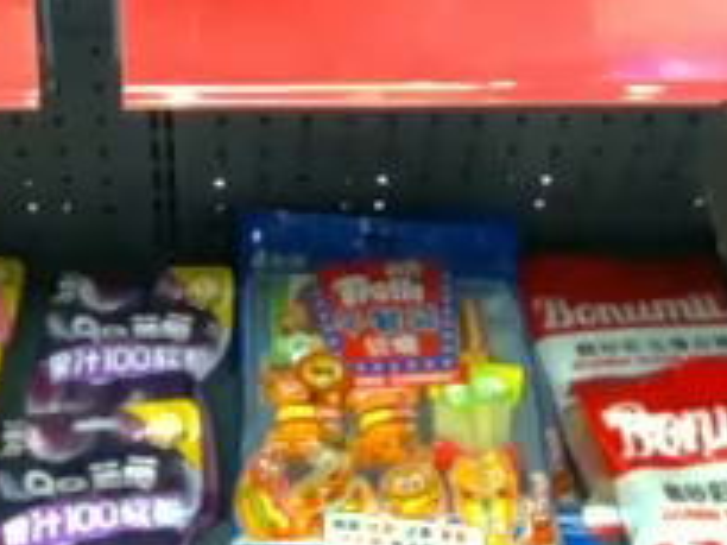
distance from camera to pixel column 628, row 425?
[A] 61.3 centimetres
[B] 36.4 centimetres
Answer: A
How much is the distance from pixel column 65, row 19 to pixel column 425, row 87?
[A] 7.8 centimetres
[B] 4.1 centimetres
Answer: A
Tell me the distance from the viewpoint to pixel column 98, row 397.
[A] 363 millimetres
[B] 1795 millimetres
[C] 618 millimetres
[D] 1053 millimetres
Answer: C
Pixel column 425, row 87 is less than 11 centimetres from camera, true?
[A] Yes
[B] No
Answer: B
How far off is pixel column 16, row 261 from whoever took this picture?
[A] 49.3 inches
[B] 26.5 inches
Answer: B
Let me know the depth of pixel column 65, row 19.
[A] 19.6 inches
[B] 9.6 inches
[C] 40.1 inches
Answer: B
